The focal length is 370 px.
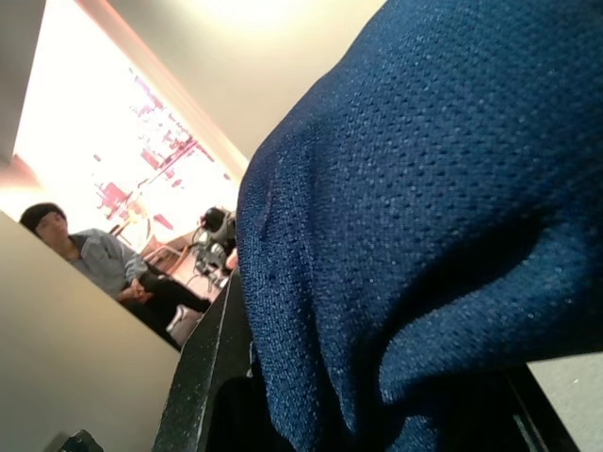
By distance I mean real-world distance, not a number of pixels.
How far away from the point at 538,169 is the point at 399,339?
0.031 meters

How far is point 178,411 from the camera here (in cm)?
7.1

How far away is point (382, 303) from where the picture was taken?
56 mm

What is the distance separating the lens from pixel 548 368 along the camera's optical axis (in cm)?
81.7

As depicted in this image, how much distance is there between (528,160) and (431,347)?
2.9cm

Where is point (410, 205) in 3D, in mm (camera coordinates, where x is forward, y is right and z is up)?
(53, 16, 3)

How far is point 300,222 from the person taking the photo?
0.213 feet

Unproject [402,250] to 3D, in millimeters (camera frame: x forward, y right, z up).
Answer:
(53, 15, -4)

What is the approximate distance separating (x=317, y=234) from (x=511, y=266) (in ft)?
0.095

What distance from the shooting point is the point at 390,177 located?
0.055m

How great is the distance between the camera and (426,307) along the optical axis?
0.056 m

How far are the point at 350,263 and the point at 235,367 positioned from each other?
35 millimetres

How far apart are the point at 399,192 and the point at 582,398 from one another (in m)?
0.951

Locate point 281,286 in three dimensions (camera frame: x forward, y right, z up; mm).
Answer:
(64, -3, -11)

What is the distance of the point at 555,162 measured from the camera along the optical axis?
4.7 centimetres

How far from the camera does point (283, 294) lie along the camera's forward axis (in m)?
0.064

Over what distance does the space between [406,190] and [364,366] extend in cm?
2.8

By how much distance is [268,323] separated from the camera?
65 millimetres
